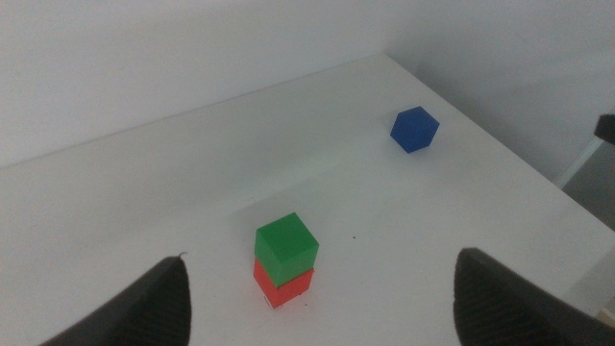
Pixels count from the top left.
Any idea how wide the blue cube seen at x=415, y=128 is?
Options: 6 inches | 4 inches | 2 inches | 3 inches
-> 3 inches
Which is closer: the green cube seen at x=286, y=244, the blue cube seen at x=415, y=128?
Options: the blue cube | the green cube
-> the green cube
